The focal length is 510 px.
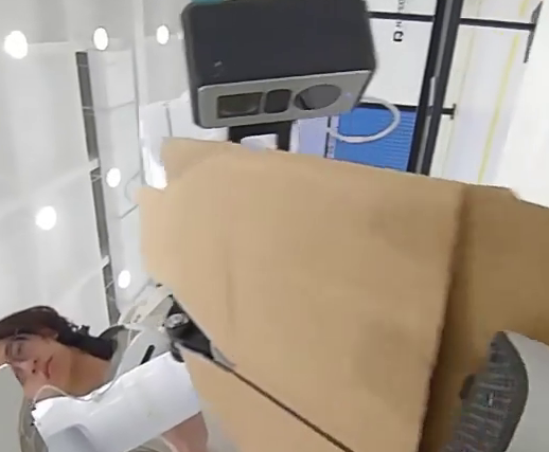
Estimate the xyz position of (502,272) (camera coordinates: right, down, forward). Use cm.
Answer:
(5.1, 1.0, 11.3)

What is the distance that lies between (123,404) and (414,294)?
0.564m

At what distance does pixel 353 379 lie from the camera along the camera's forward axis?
146 millimetres

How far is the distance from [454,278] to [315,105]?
101 millimetres

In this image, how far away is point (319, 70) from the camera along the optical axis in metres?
0.180

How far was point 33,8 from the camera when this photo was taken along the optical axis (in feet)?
14.576

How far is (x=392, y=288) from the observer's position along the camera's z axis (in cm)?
13.3

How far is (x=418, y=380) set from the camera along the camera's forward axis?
128 mm

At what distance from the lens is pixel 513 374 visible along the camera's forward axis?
0.308 feet

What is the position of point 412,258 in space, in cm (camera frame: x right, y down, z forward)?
(3.3, 0.8, 12.8)

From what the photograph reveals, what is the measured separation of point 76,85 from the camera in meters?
4.919

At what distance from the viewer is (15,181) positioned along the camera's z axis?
4.280 metres

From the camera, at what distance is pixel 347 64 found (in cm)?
18.1

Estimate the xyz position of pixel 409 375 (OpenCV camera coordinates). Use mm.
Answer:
(35, 39, 130)
